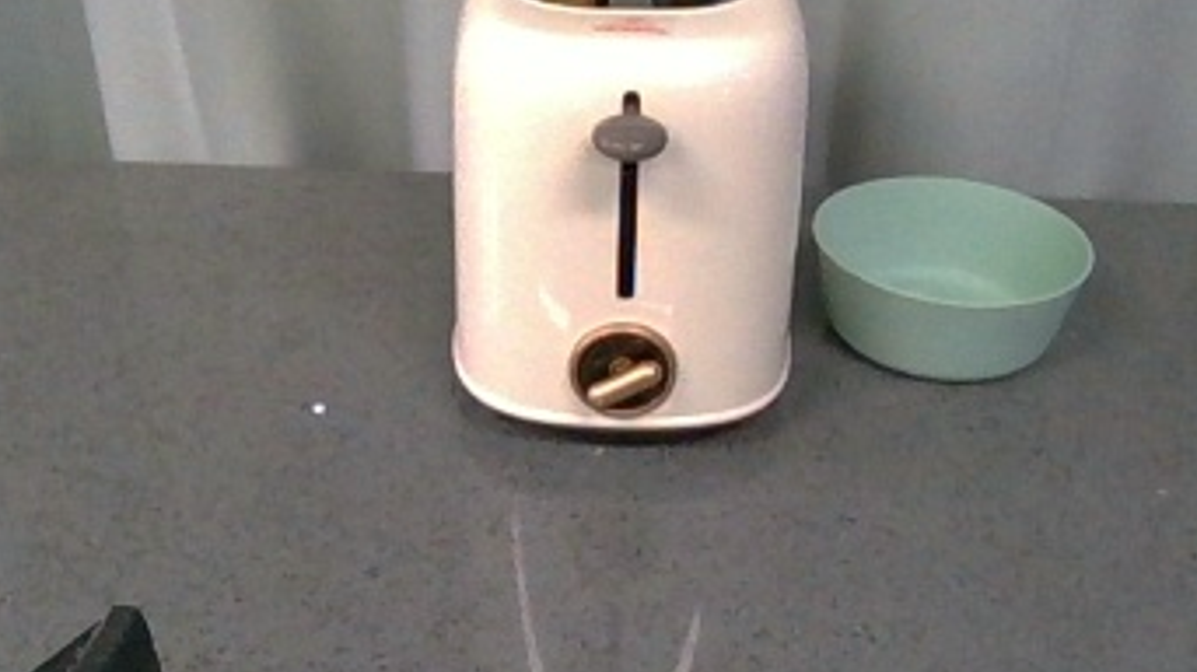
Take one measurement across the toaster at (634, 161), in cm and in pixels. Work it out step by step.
Actual size ≈ 12.3 cm
Endpoints: (453, 156), (799, 167)
Size in the image = √((799 − 453)² + (167 − 156)²) = 346 px
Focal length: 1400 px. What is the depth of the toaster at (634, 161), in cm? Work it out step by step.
Distance = focal length × actual size ÷ size in the image = 1400 × 12.3 ÷ 346 = 49.8 cm
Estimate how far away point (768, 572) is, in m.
0.487
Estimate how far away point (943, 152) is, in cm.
75.5
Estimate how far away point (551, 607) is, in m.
0.471
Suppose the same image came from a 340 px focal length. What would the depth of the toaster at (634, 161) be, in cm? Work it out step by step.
Distance = focal length × actual size ÷ size in the image = 340 × 12.3 ÷ 346 = 12.1 cm
